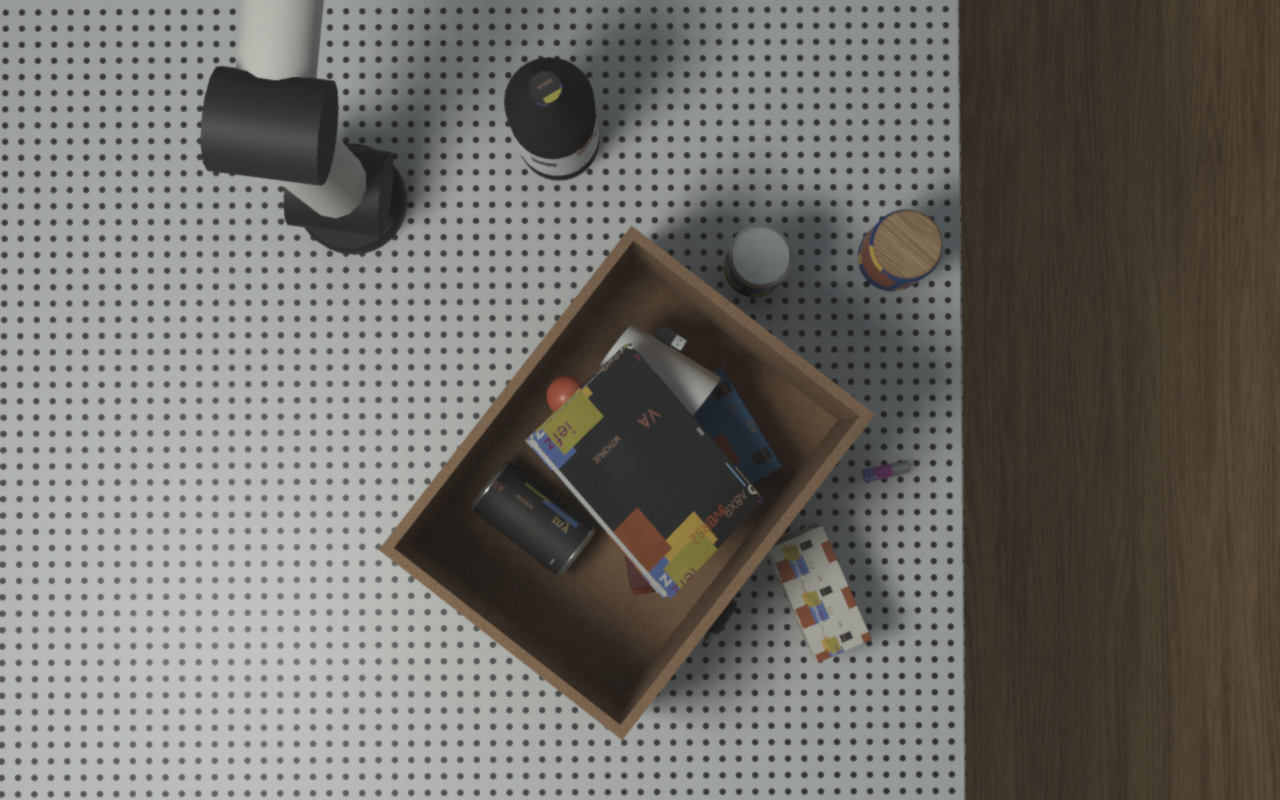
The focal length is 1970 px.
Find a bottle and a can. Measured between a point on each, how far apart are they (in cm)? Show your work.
Bottle: pixel (553, 118), depth ≈ 186.8 cm
Can: pixel (758, 260), depth ≈ 201.4 cm
Difference in the image plane ≈ 23.9 cm
Depth difference = 201.4 - 186.8 = 14.6 cm
Distance = √(difference in the image plane² + depth difference²) = √(23.9² + 14.6²) = 28.0 cm
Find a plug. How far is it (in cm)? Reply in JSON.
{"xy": [720, 621], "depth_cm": 211.1}
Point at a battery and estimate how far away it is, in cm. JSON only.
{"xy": [886, 471], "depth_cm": 211.6}
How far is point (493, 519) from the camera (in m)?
2.07
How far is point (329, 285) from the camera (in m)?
2.14
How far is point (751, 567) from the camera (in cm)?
190.7
